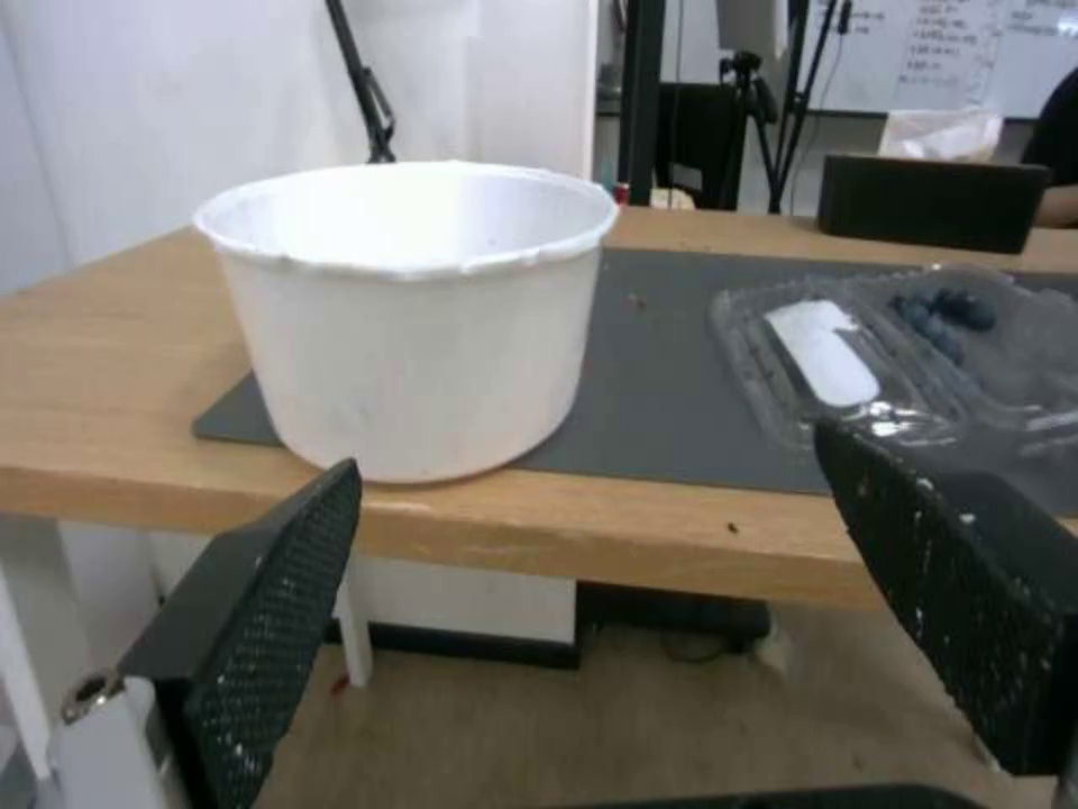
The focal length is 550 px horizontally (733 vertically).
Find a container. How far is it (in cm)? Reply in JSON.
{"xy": [413, 296], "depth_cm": 21.4}
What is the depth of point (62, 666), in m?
0.361
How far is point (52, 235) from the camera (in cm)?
90.0
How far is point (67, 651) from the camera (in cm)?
36.5
